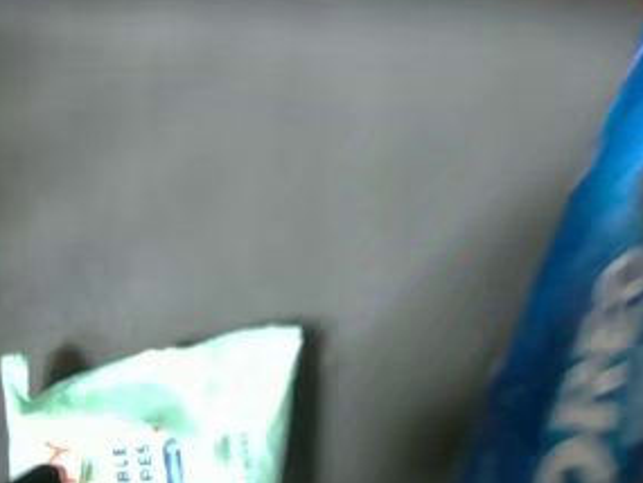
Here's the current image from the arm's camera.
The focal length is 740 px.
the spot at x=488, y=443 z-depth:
217mm
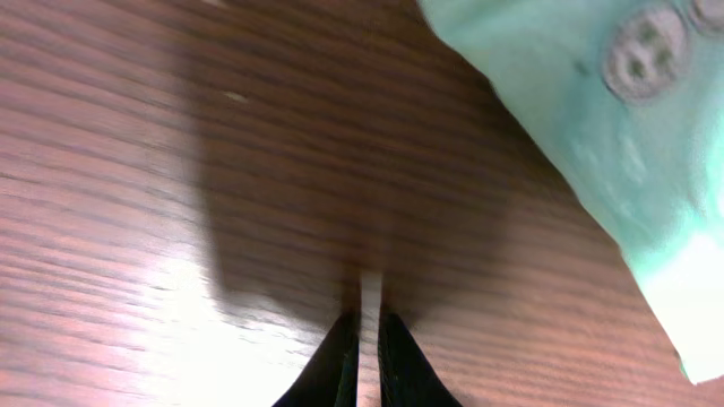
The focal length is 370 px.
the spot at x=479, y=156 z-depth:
81mm
